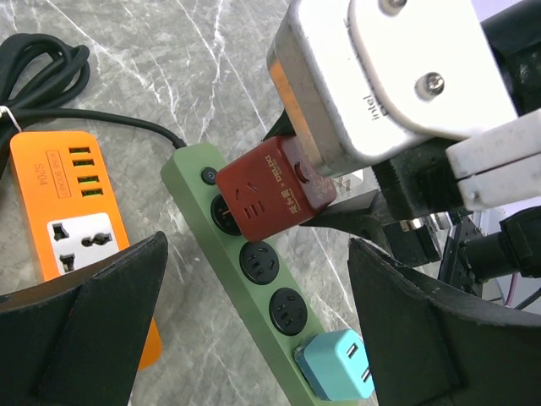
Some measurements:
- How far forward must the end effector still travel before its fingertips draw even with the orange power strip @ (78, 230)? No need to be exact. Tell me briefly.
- About 3 centimeters, forward only.
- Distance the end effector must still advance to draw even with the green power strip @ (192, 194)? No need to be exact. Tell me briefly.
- 9 centimeters or so.
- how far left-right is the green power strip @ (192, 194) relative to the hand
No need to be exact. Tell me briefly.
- 6 centimeters left, approximately.
